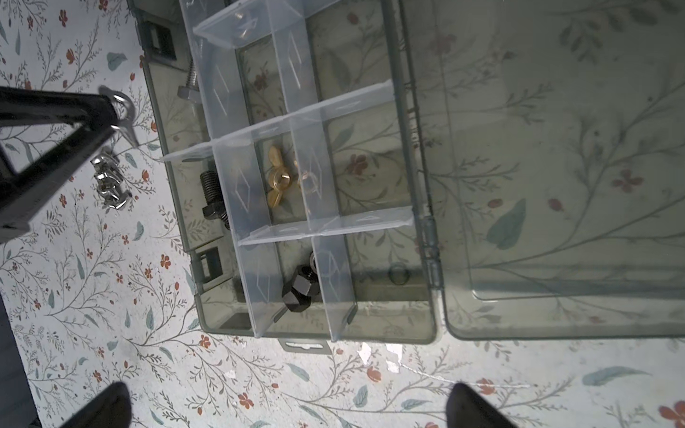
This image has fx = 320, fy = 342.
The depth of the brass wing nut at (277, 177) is 25.7 centimetres.
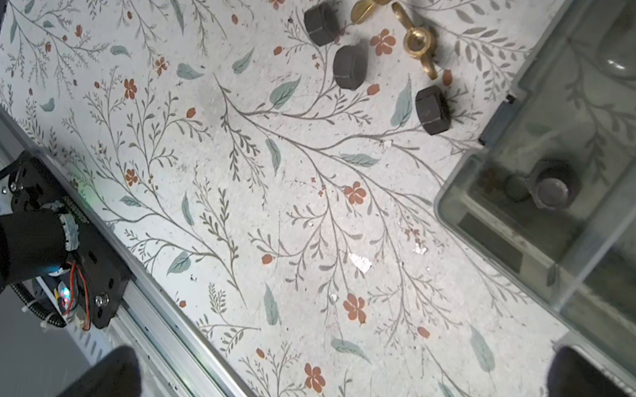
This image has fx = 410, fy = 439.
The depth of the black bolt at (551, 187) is 18.2 centimetres.
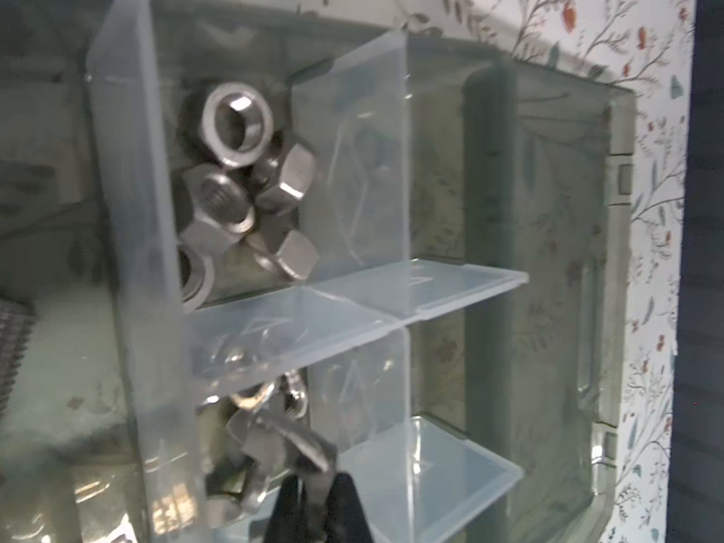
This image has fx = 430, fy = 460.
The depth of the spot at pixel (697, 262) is 47.6 centimetres.
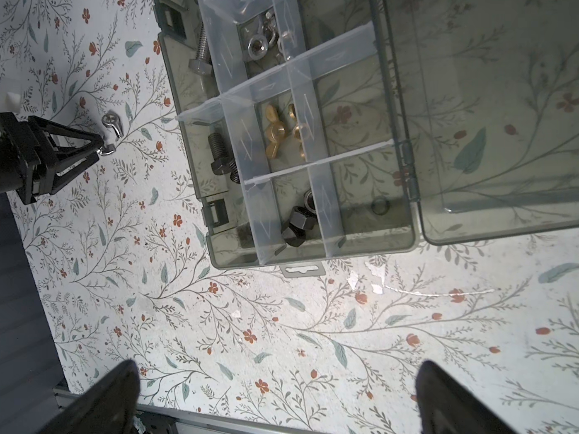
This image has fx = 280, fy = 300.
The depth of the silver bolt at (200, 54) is 28.6 centimetres.
